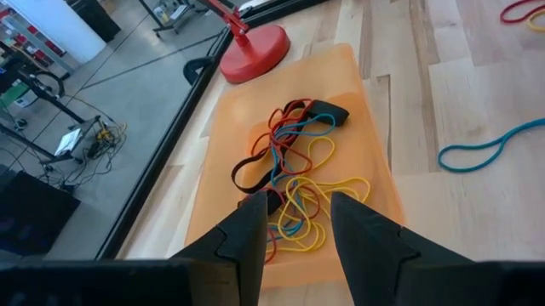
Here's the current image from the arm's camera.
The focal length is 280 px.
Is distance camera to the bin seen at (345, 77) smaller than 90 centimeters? Yes.
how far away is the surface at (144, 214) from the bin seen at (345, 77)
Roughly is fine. About 36 centimeters.
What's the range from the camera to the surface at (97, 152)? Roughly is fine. About 280 centimeters.
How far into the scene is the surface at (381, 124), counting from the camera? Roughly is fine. About 31 centimeters.
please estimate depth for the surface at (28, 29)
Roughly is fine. About 407 centimeters.
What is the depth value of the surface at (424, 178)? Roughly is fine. About 25 centimeters.
